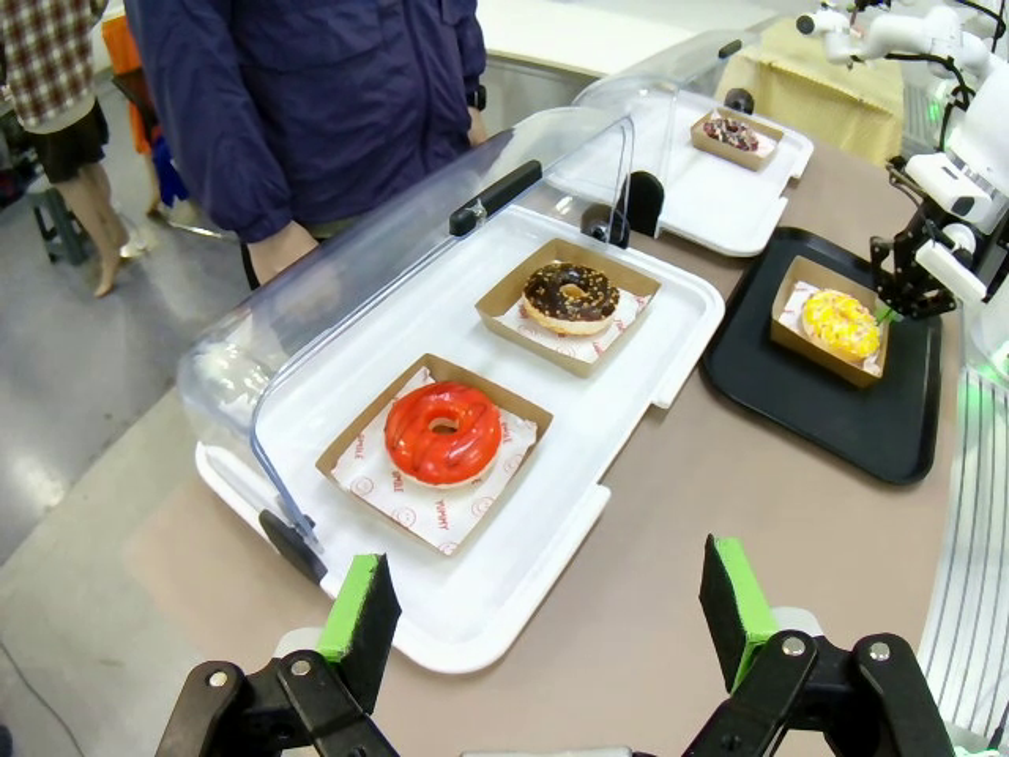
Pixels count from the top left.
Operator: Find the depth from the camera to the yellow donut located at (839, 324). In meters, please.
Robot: Around 0.517 meters.
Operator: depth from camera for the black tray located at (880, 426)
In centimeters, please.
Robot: Close to 48.5 centimeters.
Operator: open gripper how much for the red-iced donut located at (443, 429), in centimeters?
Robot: Looks like 8.9 centimeters.
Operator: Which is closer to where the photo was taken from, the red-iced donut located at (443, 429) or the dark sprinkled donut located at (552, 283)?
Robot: Looks like the red-iced donut.
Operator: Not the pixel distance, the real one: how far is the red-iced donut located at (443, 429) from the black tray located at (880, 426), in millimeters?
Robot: approx 425 millimeters
